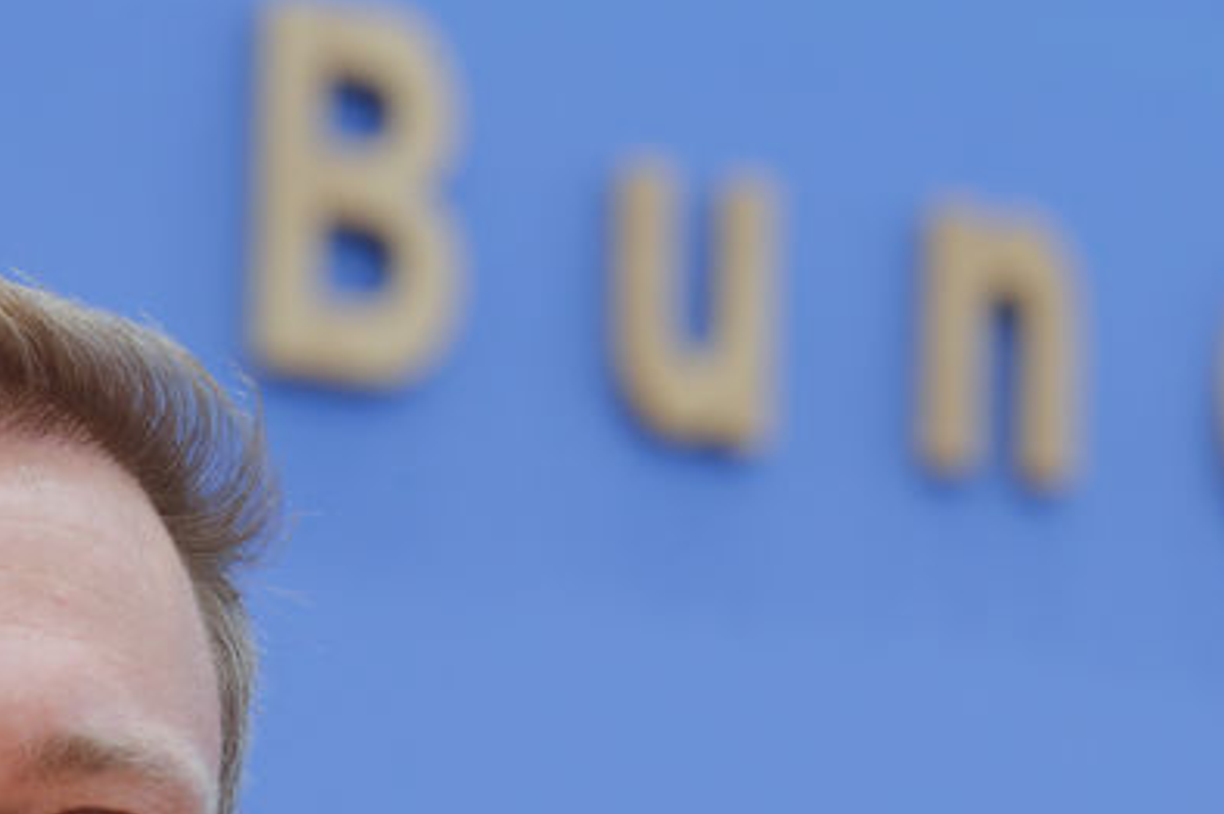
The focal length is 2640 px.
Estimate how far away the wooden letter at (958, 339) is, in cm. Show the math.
Opposite edges: (971, 202), (963, 477)
Real size: about 25.6 cm
Size in the image = sqrt((971 - 963)^2 + (477 - 202)^2) = 275 px
Distance from the camera = focal length * real size / size in the image = 2640 * 25.6 / 275 = 245.8 cm
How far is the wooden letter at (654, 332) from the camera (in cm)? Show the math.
Opposite edges: (739, 170), (732, 455)
Real size: about 24.8 cm
Size in the image = sqrt((739 - 732)^2 + (455 - 170)^2) = 285 px
Distance from the camera = focal length * real size / size in the image = 2640 * 24.8 / 285 = 229.7 cm
